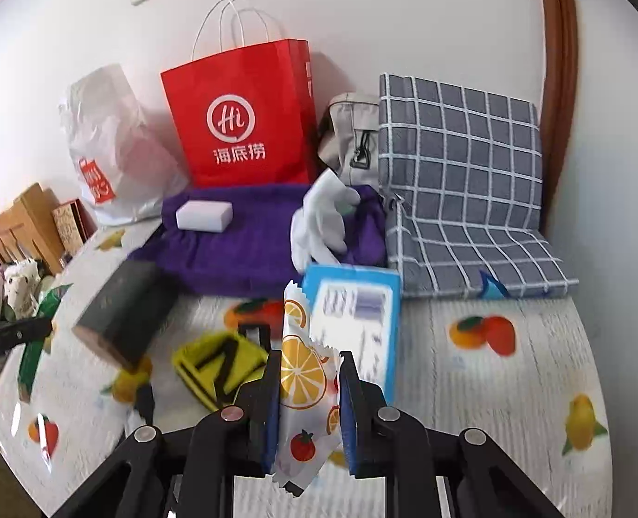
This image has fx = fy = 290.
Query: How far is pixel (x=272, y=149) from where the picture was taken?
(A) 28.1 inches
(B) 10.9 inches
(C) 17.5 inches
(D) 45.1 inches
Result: (C)
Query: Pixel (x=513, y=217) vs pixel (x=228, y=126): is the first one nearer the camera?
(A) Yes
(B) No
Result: (A)
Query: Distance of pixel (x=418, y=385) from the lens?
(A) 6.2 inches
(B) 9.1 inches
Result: (B)
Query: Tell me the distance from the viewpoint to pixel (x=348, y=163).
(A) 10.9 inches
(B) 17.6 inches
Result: (B)
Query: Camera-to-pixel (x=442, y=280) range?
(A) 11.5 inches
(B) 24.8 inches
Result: (A)
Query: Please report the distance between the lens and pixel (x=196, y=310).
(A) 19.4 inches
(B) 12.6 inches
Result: (B)
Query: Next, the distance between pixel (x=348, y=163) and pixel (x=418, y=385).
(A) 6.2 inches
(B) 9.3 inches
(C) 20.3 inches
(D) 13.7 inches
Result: (D)
